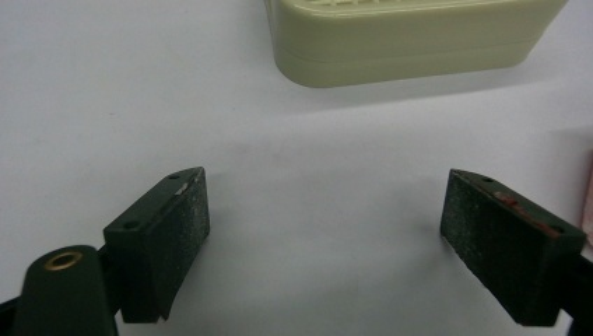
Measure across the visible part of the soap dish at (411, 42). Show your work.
Physical span ≈ 11.5 cm
Opposite edges: (272, 44), (534, 44)
Apparent span = 534 - 272 = 262 px
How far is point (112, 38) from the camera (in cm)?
14.6
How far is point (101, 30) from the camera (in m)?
0.149
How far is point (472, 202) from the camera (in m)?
0.078
